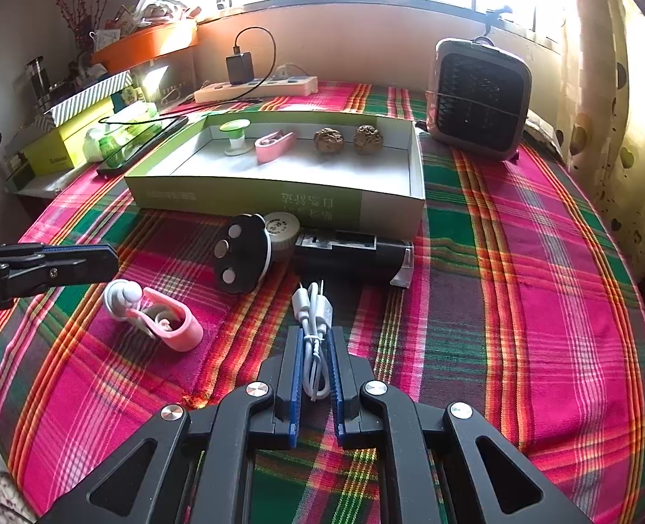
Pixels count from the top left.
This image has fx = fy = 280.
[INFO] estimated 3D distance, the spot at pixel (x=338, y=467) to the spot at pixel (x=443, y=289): 0.113 m.
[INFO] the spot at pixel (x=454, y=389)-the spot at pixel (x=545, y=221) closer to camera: The spot at pixel (x=454, y=389).
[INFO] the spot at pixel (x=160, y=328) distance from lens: 0.120 m.
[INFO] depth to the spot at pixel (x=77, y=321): 0.138 m.
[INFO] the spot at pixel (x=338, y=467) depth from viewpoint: 0.093 m.
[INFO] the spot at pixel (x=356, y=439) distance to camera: 0.066 m.
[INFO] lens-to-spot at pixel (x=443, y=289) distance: 0.153 m.
